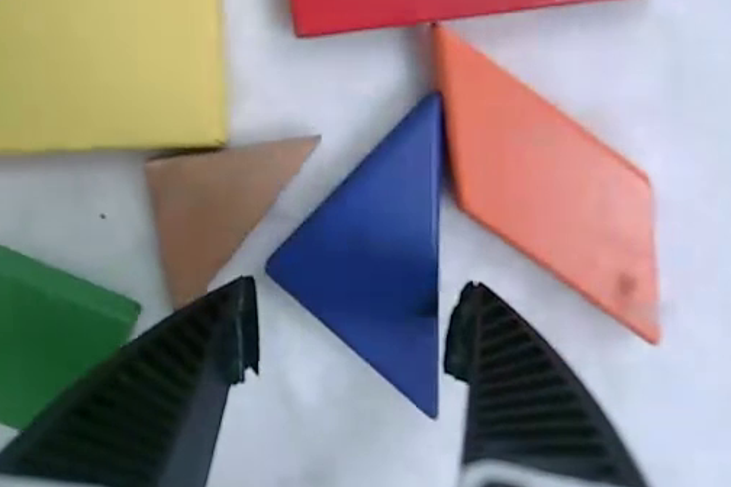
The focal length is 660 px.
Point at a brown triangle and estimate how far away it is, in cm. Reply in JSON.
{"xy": [219, 207], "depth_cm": 13.3}
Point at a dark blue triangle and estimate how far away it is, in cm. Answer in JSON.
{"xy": [377, 257], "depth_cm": 13.1}
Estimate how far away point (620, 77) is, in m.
0.123
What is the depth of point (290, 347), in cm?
14.4
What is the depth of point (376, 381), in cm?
14.5
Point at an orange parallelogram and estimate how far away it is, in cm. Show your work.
Location: (546, 183)
Endpoints: (506, 241), (586, 129)
Size in pixels = sqrt((586 - 506)^2 + (241 - 129)^2) = 138 px
True size: about 2.5 cm
Distance from the camera = focal length * true size / size in pixels = 660 * 2.5 / 138 = 12.0 cm
